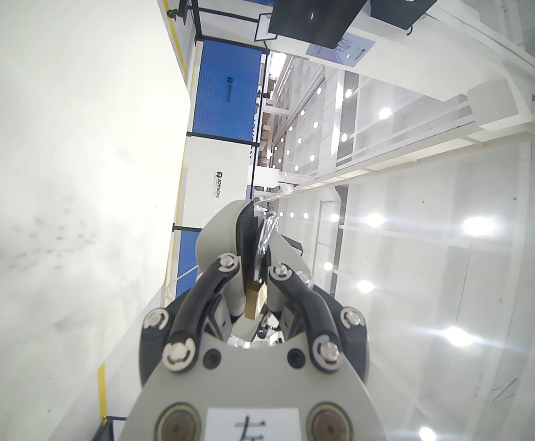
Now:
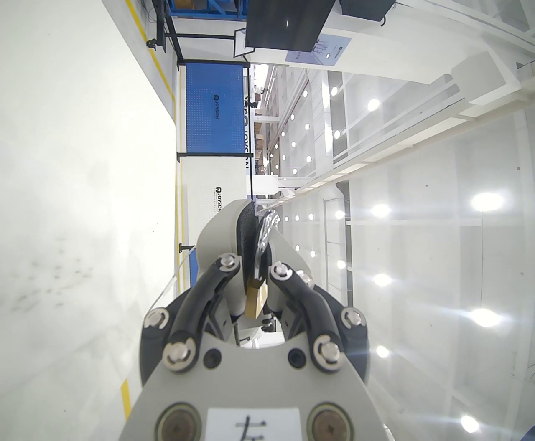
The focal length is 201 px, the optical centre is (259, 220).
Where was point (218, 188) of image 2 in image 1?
[219, 174]
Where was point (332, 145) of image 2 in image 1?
[338, 147]
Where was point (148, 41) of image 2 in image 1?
[169, 11]
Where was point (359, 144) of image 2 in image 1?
[364, 151]
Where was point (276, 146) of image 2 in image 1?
[281, 139]
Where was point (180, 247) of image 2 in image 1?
[173, 227]
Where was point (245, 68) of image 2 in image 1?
[263, 55]
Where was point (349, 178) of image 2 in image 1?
[349, 182]
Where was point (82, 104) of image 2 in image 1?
[107, 60]
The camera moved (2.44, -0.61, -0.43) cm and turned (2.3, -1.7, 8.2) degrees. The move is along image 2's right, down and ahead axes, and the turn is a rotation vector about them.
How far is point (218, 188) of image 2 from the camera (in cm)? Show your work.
In image 1: (219, 174)
Lens distortion: small
Corrected for the turn = (219, 174) rotated by (-2.3, 1.7, -8.2) degrees = (220, 188)
Shift in x = 220 - 218 = 2 px, too small to triangulate
Estimated depth ≈ 300.3 cm
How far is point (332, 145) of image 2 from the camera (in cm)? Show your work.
In image 1: (338, 147)
Lens distortion: small
Corrected for the turn = (338, 147) rotated by (-2.3, 1.7, -8.2) degrees = (333, 144)
Shift in x = 333 - 332 = 1 px, too small to triangulate
Estimated depth ≈ 551.8 cm
